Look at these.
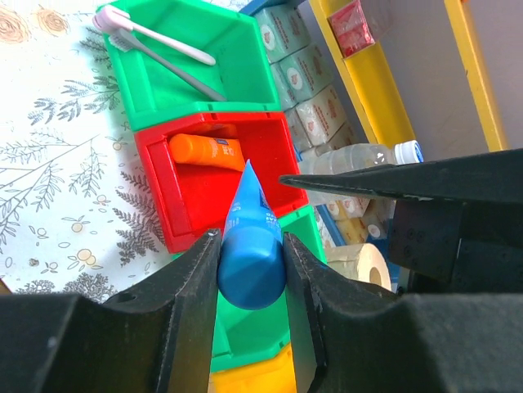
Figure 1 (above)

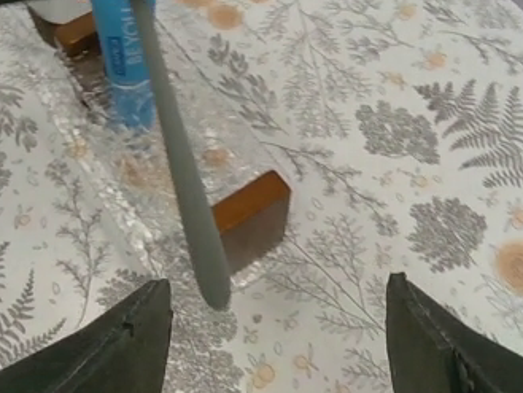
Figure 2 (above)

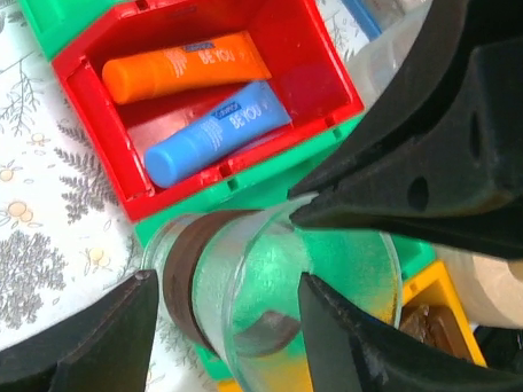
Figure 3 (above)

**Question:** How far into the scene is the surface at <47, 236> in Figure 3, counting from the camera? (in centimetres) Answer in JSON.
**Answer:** {"value_cm": 29.7}

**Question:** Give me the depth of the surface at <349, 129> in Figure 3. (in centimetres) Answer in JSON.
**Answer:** {"value_cm": 32.4}

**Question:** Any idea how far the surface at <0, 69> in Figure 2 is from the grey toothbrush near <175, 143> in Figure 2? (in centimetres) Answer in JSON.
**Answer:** {"value_cm": 34.0}

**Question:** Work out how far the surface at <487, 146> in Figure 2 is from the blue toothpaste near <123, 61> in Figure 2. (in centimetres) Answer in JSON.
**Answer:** {"value_cm": 28.6}

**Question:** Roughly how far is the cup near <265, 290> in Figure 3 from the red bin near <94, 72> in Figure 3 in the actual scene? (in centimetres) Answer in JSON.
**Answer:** {"value_cm": 18.2}

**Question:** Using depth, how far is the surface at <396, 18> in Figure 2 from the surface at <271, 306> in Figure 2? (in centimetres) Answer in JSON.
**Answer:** {"value_cm": 28.7}

